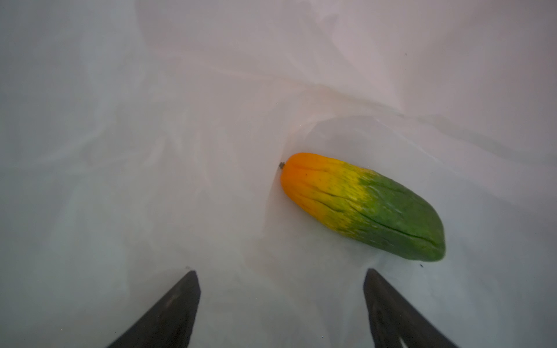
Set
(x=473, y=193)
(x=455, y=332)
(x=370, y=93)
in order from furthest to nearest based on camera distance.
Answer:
(x=370, y=93) → (x=473, y=193) → (x=455, y=332)

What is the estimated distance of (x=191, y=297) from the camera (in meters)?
0.09

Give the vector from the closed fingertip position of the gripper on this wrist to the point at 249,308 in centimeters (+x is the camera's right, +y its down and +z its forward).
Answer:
(-2.0, 3.5, 3.4)

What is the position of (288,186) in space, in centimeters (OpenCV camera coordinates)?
(0.8, 1.1, 15.7)

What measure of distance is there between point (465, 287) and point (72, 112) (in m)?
0.39

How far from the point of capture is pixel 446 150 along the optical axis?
21.6cm

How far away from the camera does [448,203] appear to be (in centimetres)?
18.0

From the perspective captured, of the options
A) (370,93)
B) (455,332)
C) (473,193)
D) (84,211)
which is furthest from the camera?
(370,93)

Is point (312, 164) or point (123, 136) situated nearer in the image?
point (312, 164)

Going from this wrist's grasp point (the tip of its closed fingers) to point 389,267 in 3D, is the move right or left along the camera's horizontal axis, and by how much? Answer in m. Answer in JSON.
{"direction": "right", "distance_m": 0.082}

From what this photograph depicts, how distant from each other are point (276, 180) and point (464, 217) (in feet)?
0.56

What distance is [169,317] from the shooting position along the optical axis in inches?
2.87

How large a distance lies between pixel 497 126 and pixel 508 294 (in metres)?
0.20

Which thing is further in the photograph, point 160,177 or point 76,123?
point 76,123

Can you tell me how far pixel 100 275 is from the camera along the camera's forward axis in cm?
13.5

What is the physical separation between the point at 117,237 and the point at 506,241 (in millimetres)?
315

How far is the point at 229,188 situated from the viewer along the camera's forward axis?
0.583ft

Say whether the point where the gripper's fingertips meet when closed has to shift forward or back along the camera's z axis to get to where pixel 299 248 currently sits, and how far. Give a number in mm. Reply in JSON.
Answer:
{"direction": "forward", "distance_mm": 57}

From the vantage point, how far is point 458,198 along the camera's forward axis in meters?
0.18

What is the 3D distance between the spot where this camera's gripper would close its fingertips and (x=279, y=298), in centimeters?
4.9

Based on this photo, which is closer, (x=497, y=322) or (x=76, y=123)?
(x=497, y=322)

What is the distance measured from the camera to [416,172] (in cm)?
19.7

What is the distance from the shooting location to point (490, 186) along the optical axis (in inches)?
7.60

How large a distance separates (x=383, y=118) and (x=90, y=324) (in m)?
0.31

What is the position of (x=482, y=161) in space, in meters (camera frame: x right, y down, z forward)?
(0.221, -0.010, 0.210)

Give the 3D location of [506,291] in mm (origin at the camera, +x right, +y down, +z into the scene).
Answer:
(164, 80, 140)
